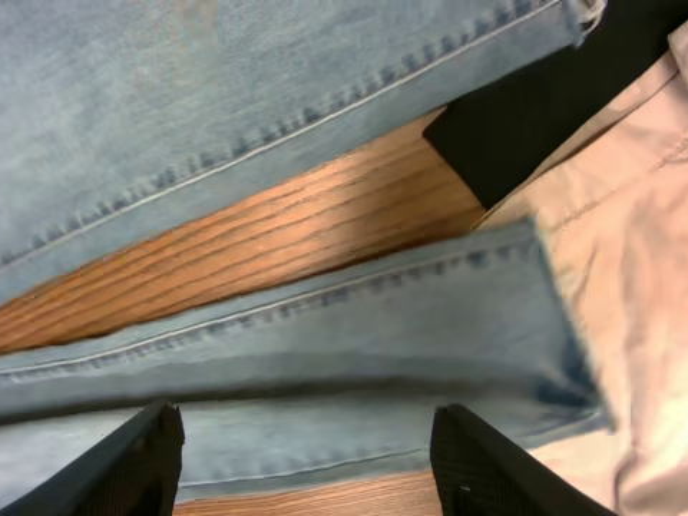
<question>How big is the gap between the gripper tips and the black cloth at (499, 129)? In cm, please.</question>
<answer>About 20.9cm</answer>
<question>What's the sideways correction so the jaws line up with the fabric at (648, 207)? In cm, please.</question>
<answer>Right 17.0cm</answer>
<question>Still short of the fabric at (648, 207) after the jaws advance 30cm straight ahead? Answer yes or no.</question>
<answer>No</answer>
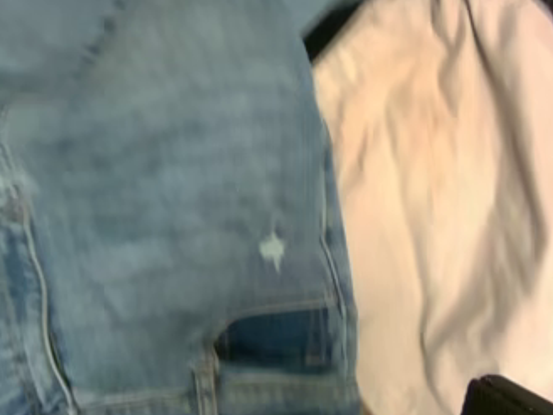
<question>How big is the gap between the gripper tips and the fabric at (545, 214)? In cm, please.</question>
<answer>About 32.9cm</answer>
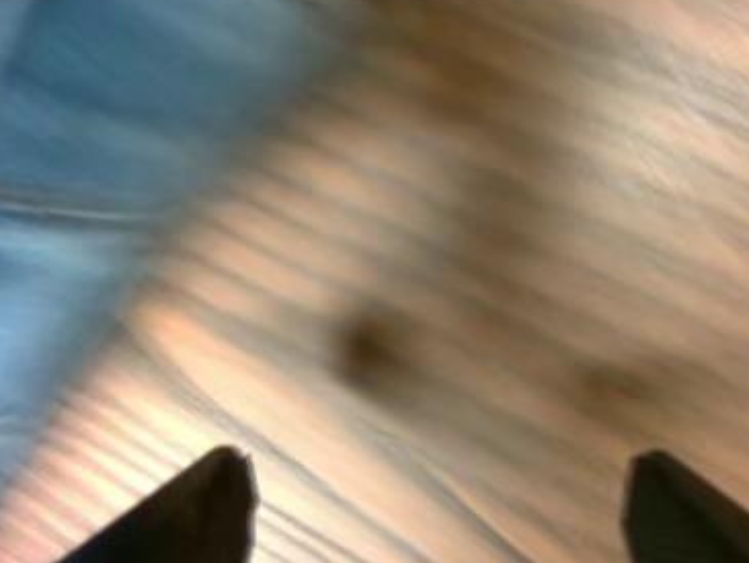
<question>How big is the gap between the gripper tips and the jeans at (58, 25)? In cm, please.</question>
<answer>About 10.0cm</answer>
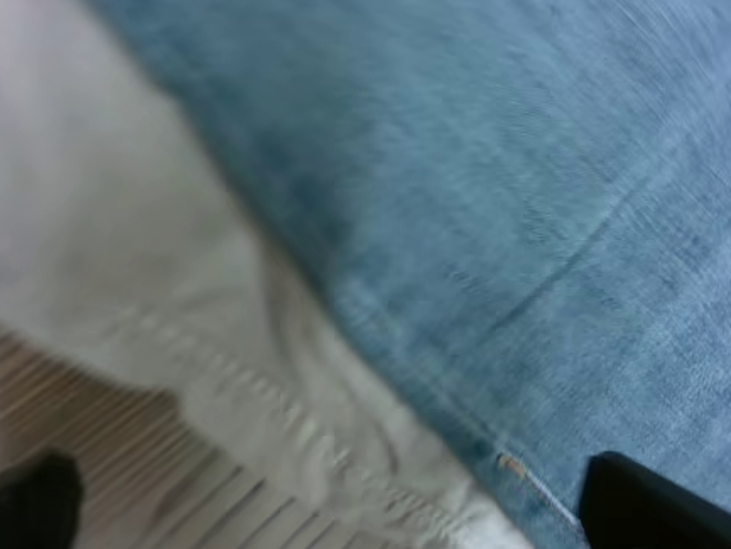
<question>How big is the gap between the gripper tips and the fabric at (542, 159)? In cm, please.</question>
<answer>About 10.7cm</answer>
